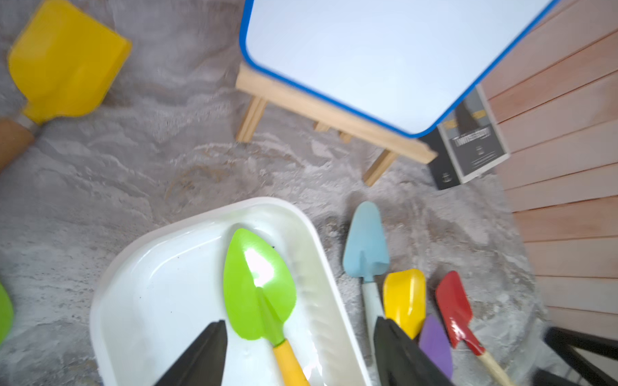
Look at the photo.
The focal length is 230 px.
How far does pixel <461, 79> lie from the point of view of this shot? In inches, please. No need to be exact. Depth: 8 inches.
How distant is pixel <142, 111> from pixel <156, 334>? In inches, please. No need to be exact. ~8 inches
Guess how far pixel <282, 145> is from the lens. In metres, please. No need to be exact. Its depth is about 0.28 metres.
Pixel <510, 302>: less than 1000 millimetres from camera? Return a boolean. true
